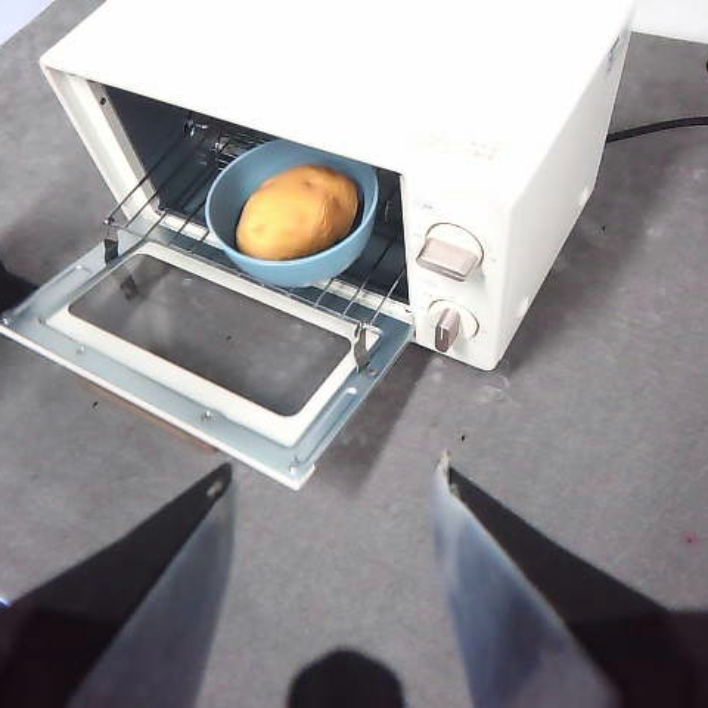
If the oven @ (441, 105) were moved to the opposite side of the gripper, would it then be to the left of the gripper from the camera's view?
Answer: yes
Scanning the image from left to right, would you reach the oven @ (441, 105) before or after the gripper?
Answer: after
